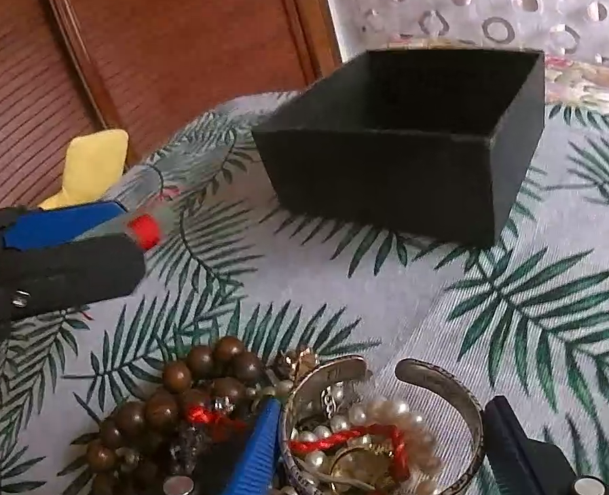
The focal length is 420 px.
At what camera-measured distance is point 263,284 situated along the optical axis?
20.8 cm

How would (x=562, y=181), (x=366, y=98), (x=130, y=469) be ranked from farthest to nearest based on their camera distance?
(x=366, y=98), (x=562, y=181), (x=130, y=469)

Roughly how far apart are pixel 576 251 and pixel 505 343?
0.061 metres

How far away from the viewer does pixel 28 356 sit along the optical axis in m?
0.244

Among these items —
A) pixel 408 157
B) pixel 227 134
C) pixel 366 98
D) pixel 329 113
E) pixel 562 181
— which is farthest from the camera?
pixel 227 134

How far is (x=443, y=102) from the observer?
0.835 ft

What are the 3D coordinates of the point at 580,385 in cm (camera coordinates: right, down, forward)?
(9.3, 4.6, 11.4)

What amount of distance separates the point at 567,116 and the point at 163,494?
30.9 centimetres

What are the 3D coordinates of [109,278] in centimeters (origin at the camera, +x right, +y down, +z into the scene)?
(-5.7, 0.7, 11.2)

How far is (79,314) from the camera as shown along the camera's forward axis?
254 mm

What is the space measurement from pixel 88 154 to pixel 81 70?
327mm

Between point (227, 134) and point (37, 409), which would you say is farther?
point (227, 134)

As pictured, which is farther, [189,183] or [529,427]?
[189,183]

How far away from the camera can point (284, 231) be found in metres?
0.236

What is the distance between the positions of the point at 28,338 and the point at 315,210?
23.3 centimetres

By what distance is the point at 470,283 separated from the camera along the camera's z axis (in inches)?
6.48

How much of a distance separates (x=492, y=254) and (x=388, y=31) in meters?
2.182

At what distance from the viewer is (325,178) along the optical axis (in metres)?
0.205

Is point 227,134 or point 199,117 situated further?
point 199,117

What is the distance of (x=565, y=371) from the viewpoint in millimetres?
120

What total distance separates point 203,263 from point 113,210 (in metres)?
0.075

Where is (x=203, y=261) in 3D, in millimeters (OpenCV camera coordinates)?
(-60, 7, 242)

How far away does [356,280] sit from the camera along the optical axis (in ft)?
0.618
